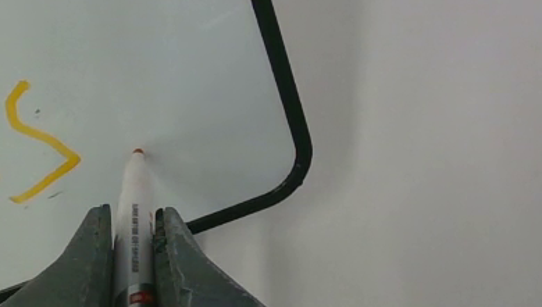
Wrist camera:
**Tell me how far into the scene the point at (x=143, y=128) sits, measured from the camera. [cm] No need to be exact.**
about 19 centimeters

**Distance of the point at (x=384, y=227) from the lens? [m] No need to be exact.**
about 0.25 meters

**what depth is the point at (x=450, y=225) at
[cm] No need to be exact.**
about 25 centimeters

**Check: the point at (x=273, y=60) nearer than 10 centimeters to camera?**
no

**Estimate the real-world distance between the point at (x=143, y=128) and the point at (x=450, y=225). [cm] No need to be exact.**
about 13 centimeters

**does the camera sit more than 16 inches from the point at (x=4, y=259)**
no

